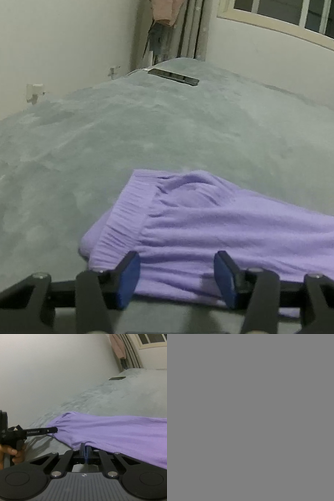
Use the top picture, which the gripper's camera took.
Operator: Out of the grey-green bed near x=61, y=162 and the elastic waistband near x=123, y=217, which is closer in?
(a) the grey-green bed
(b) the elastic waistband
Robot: (b)
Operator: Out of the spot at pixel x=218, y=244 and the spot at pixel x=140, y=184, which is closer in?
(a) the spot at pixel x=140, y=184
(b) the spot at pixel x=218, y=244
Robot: (b)
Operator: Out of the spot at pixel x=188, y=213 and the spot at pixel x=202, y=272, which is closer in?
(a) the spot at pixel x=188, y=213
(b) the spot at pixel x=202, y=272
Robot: (b)
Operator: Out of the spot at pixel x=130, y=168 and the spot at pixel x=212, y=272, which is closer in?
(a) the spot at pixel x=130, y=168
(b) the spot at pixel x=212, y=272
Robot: (b)
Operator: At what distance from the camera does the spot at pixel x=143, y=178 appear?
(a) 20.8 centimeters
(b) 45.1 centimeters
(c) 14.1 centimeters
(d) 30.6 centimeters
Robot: (a)
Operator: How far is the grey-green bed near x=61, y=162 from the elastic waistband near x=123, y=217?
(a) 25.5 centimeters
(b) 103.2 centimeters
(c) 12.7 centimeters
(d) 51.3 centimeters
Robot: (c)
